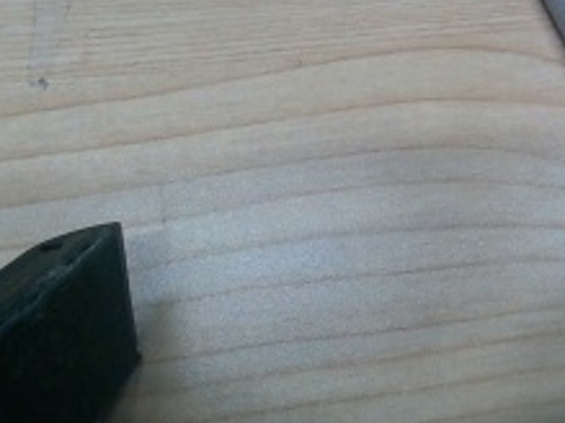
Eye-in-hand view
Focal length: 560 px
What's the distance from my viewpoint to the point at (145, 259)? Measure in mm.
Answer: 106 mm.
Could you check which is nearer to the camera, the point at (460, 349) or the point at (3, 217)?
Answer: The point at (460, 349).
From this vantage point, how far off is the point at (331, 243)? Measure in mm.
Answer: 104 mm.
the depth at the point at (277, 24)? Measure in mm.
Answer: 129 mm.
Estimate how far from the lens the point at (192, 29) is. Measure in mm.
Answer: 131 mm.
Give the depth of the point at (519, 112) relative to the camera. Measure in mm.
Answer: 112 mm.
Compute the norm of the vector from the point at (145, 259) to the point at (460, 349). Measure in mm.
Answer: 59 mm.
